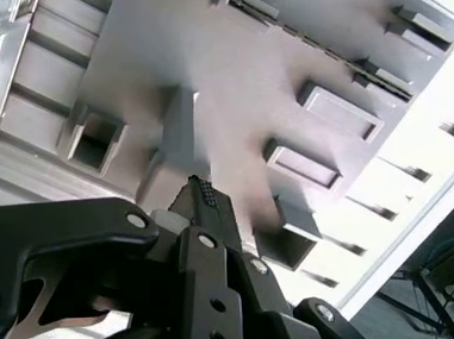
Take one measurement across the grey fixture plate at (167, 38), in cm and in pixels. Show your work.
Real span ~ 21.9 cm
Edge pixels: (100, 37), (401, 116)
Span in the image = sqrt((401 - 100)**2 + (116 - 37)**2) = 311 px
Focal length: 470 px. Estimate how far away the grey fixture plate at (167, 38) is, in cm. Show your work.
Distance = focal length * real span / span in the image = 470 * 21.9 / 311 = 33.1 cm
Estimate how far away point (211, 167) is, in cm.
36.0
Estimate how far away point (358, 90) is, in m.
0.33
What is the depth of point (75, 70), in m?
0.33
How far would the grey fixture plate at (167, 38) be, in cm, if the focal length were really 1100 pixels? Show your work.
Distance = focal length * real span / span in the image = 1100 * 21.9 / 311 = 77.5 cm
